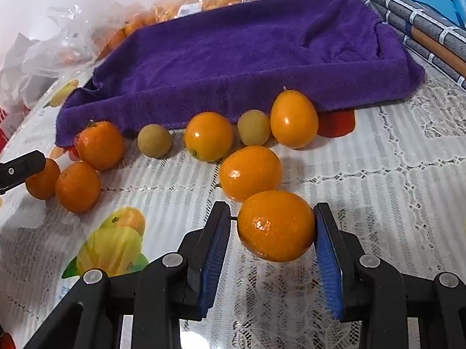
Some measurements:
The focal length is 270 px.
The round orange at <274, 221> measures 0.032 m across.
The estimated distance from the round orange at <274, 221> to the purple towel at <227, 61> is 0.225 m.
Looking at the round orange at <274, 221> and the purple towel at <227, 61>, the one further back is the purple towel.
